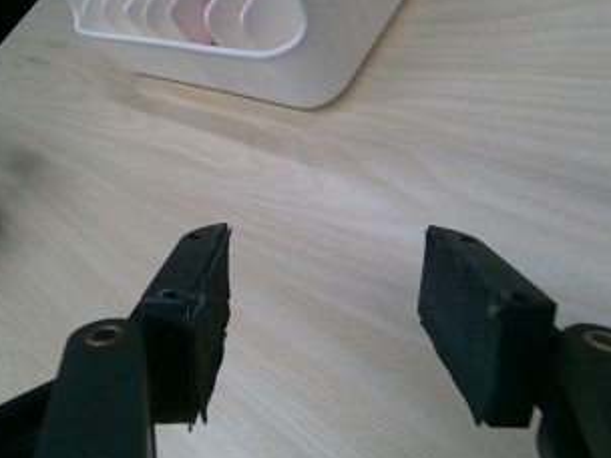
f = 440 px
Question: Compute the depth of the spot at [224, 141] in camera coordinates. (Unit: millimetres) No need to be exact. Format: JSON
Answer: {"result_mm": 260}

Question: So how far away from us is the spot at [163, 179] in this picture (millimetres)? No need to be exact. Format: JSON
Answer: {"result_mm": 268}

Question: In this picture, how far from the camera is the spot at [396, 374] (millimetres)? No need to be exact. Format: JSON
Answer: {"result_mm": 163}

Question: the depth at the bin @ [300, 53] (millimetres)? No need to be exact. Format: JSON
Answer: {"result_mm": 194}

Question: How far back from the lens is the spot at [427, 143] (millimetres)? No need to be exact. Format: JSON
Answer: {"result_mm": 202}

Question: Given the spot at [81, 51] and the spot at [266, 366], return the one closer to the camera. Format: JSON
Answer: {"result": "spot at [266, 366]"}

Question: From the spot at [244, 171], how far is the bin @ [300, 53] (millimetres)? No need to be exact. Format: JSON
Answer: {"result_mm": 74}

Question: Find the depth of the spot at [244, 171]. (Unit: millimetres) No need to be exact. Format: JSON
Answer: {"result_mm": 242}

